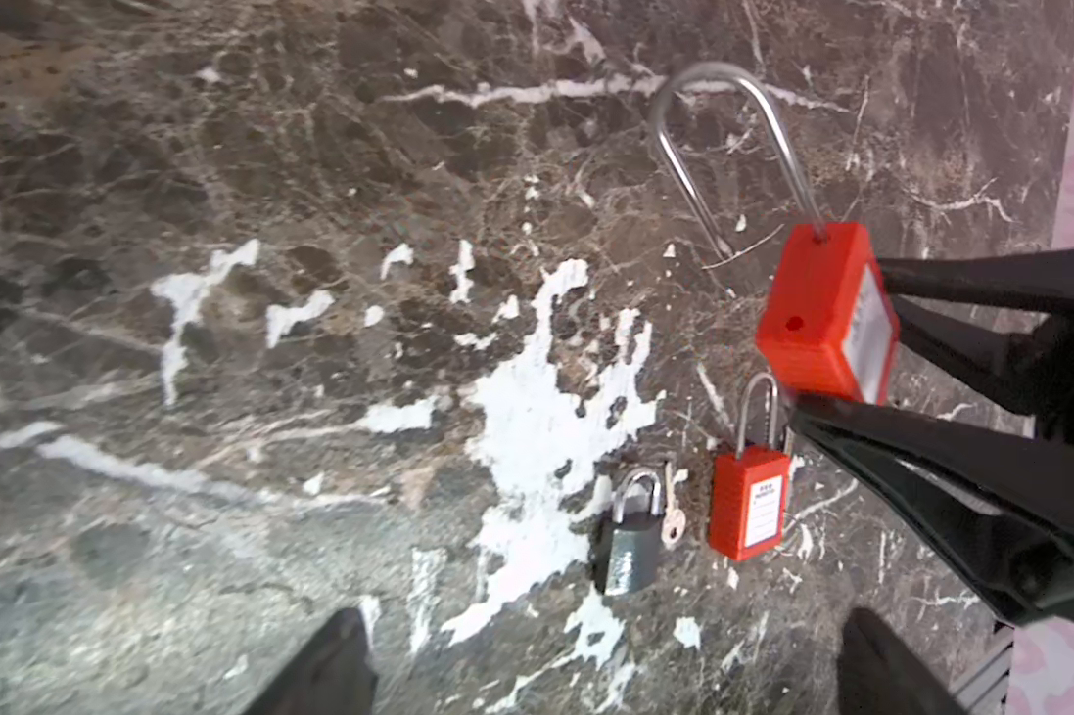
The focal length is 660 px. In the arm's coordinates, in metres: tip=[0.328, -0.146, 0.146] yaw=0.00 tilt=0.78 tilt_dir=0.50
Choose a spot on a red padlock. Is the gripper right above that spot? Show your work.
Red padlock: pixel (751, 472)
Spot straight below the gripper: (284, 409)
Error right in the image ≈ 0.206 m
Error up in the image ≈ -0.071 m
Image right, in the arm's axes = (cos(yaw), sin(yaw)) = (cos(0.00), sin(0.00)) = (1.000, 0.000)
Image up, in the arm's axes = (-sin(yaw), cos(yaw)) = (0.000, 1.000)
Move = error right × image right + error up × image up = 0.206 × (1.000, 0.000) + (-0.071) × (0.000, 1.000) = (0.206, -0.071) m
Target = tip + move = (0.328, -0.146) + (0.206, -0.071) = (0.534, -0.217) m
Length of the move = √(0.206² + (-0.071)²) = 0.218 m
Lined up (within 0.02 m)? 0.218 ≥ 0.02, so no
